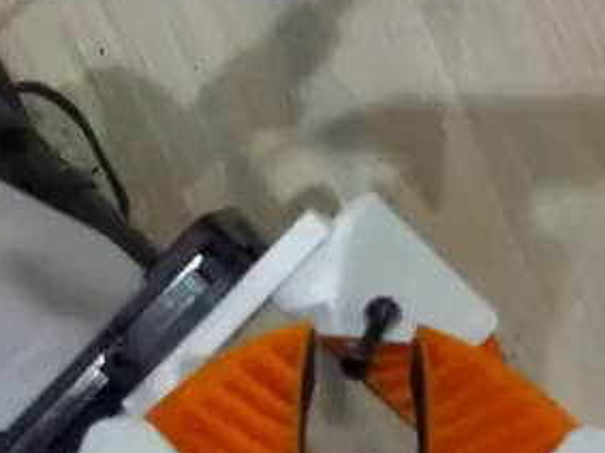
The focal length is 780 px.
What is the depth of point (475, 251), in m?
0.382
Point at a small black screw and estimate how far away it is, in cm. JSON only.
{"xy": [381, 310], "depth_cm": 21.2}
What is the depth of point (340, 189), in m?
0.382
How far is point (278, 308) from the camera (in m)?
0.209
